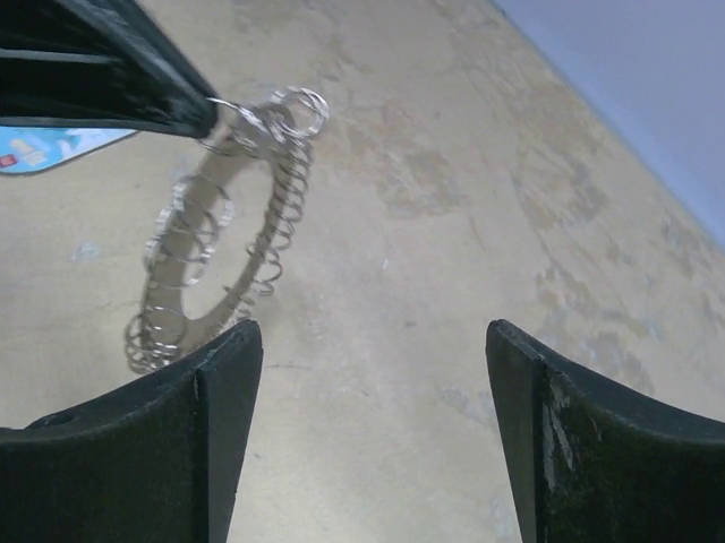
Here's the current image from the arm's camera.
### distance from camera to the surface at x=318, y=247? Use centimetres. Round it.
38 centimetres, roughly.

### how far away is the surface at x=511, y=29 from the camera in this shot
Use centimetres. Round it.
61 centimetres or so.

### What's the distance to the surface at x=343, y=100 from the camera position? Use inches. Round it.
Looks like 19 inches.

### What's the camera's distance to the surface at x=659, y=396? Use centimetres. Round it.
Depth: 36 centimetres.

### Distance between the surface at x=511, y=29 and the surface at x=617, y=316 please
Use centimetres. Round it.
Looks like 40 centimetres.

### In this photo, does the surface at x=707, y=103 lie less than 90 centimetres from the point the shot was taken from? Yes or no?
yes

